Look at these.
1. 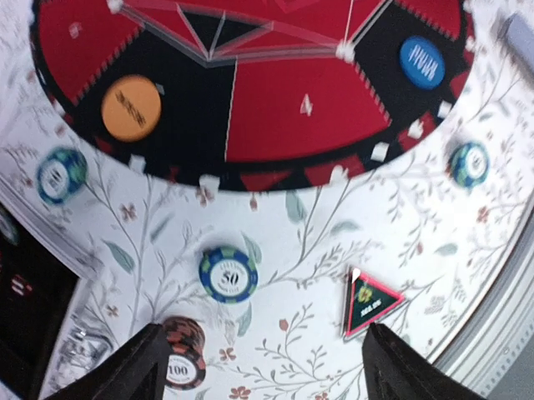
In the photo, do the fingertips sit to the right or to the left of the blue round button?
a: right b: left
b
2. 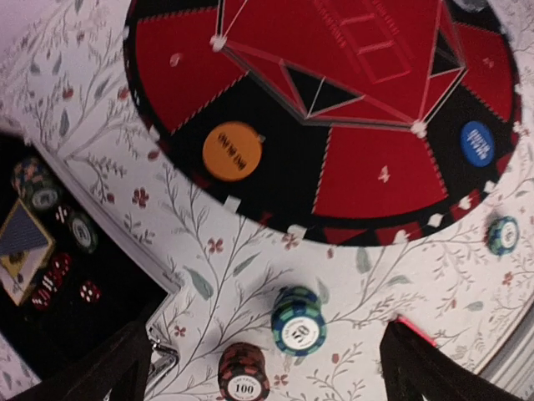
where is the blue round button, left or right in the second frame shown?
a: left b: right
b
